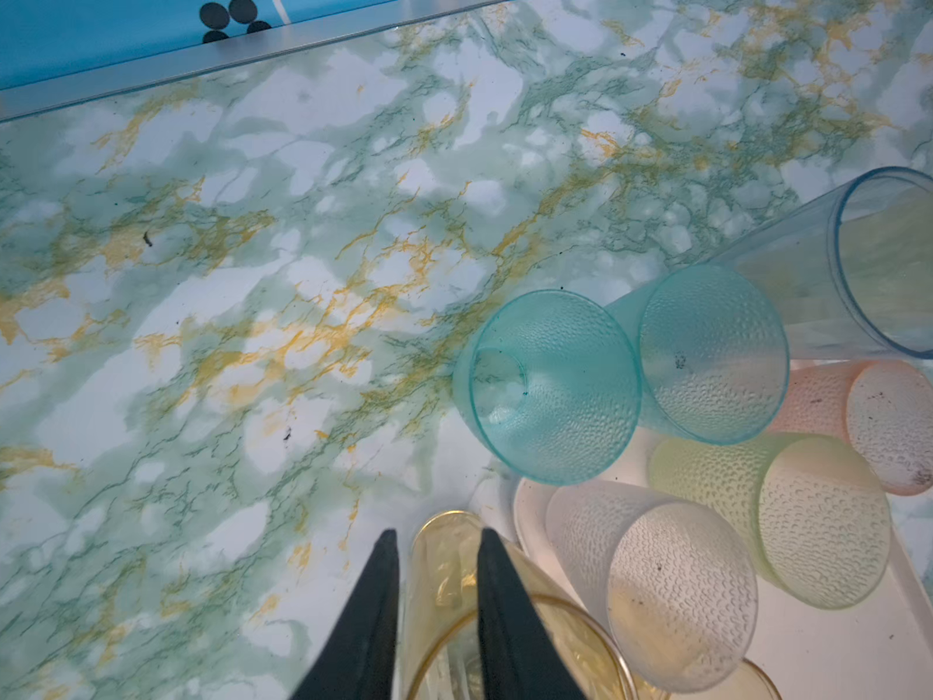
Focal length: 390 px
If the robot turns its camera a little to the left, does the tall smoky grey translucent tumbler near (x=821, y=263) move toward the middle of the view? no
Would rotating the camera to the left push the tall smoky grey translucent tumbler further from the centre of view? yes
